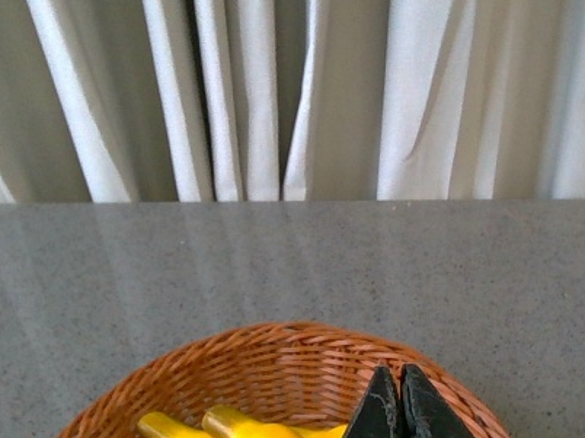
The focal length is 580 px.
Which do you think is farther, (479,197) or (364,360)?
(479,197)

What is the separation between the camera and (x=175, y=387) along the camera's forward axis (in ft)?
1.09

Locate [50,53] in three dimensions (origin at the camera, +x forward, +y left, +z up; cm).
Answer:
(56.8, 22.3, 15.3)

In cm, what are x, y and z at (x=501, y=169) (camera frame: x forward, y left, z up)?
(57.4, -21.2, 5.1)

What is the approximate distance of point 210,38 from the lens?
1.726ft

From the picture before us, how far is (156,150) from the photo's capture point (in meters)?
0.64

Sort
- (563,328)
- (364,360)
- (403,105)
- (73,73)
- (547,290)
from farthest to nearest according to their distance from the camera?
(73,73)
(403,105)
(547,290)
(563,328)
(364,360)

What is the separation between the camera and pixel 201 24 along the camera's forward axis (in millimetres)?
524

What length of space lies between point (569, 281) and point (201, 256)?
32.5 centimetres

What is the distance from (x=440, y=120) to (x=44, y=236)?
40.0 centimetres

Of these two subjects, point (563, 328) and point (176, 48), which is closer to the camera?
point (563, 328)

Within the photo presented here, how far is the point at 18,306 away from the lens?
0.50 metres

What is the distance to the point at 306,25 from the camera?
52.4 centimetres

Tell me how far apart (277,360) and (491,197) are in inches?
13.35

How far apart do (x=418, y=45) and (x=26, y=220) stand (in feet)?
1.41

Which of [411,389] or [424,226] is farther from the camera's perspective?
[424,226]

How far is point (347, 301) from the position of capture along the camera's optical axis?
46.7cm

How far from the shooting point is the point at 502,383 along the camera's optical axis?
1.236 feet

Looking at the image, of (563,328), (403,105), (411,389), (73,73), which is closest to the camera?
(411,389)

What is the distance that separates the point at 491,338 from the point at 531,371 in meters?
0.04

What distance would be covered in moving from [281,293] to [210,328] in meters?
0.07

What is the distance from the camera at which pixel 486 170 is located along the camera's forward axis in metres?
0.57

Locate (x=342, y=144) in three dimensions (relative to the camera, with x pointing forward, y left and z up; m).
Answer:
(0.597, -0.052, 0.076)
